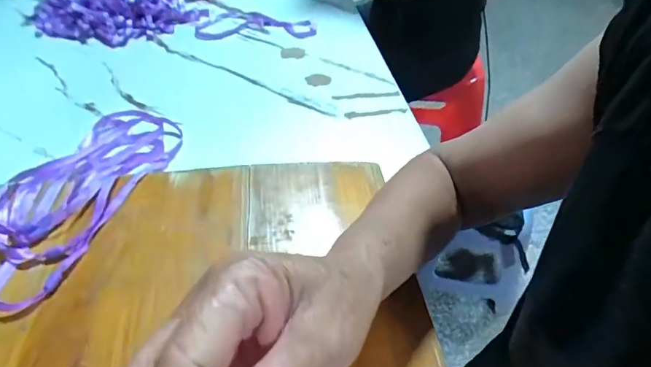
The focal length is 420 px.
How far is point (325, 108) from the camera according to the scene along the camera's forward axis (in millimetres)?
619

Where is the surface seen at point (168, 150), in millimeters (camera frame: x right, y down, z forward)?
(-194, -39, 531)

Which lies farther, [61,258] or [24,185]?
[24,185]

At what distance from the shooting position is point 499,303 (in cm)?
112.6

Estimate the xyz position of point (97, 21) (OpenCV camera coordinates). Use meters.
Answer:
(-0.410, -0.289, 0.787)

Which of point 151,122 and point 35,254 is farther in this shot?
point 151,122

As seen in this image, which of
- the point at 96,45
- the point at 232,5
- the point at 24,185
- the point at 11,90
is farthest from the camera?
the point at 232,5

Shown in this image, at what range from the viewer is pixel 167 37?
0.781 m

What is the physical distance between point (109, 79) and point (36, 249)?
39.4 centimetres

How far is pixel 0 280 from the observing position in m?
0.344

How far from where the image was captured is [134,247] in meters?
0.369

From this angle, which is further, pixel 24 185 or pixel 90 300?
pixel 24 185

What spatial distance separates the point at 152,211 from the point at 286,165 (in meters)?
0.139

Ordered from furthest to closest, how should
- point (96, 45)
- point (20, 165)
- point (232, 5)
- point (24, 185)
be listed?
point (232, 5) > point (96, 45) > point (20, 165) > point (24, 185)

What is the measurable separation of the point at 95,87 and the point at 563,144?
0.629m

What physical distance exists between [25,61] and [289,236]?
24.77 inches

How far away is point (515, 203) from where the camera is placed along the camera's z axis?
36.0cm

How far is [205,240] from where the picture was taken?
375 millimetres

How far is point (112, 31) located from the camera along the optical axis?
2.567ft

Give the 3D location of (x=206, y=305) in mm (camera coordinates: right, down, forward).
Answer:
(-41, 43, 146)

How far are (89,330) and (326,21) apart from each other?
0.726 meters

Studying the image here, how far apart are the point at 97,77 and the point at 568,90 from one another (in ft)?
2.140

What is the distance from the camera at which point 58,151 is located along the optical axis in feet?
1.772
